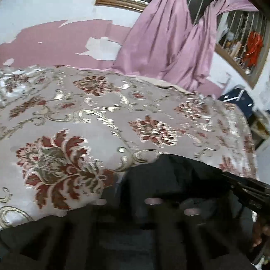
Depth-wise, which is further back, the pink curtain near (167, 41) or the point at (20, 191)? pink curtain near (167, 41)
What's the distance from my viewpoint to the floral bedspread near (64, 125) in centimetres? 25.0
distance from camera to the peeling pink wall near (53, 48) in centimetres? 56.5
